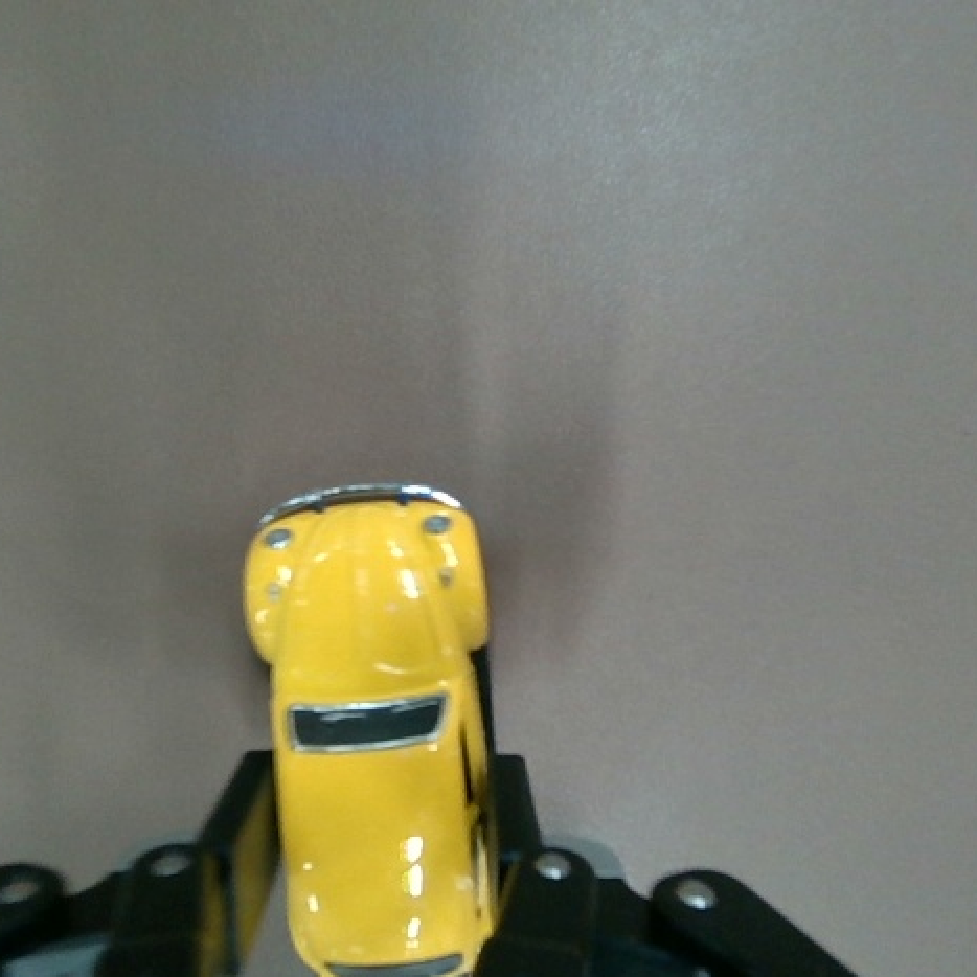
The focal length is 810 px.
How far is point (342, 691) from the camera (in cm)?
13.8
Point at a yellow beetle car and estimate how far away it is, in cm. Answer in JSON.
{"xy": [365, 574], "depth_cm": 14.0}
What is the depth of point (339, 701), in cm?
13.7
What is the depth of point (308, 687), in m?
0.138
